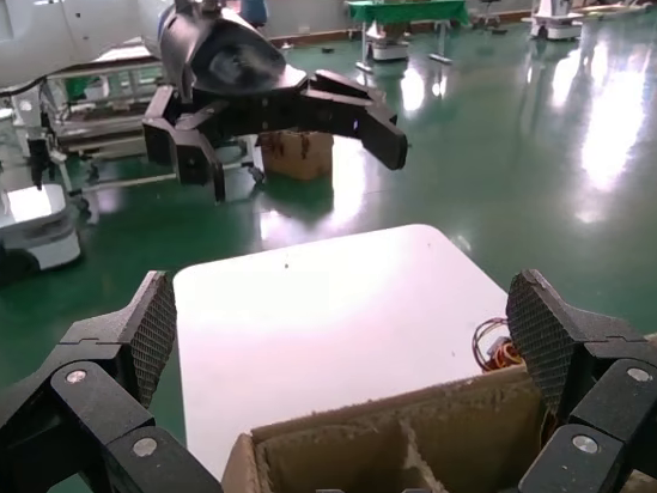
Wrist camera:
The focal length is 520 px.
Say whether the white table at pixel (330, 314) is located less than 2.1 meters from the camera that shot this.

yes

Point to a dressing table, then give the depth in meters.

dressing table not found

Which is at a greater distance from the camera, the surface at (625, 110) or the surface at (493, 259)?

surface at (625, 110)

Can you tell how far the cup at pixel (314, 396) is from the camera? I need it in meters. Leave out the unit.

not visible

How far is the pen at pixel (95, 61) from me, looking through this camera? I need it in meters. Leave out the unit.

not in frame

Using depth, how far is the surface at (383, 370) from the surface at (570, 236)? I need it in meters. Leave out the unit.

2.02

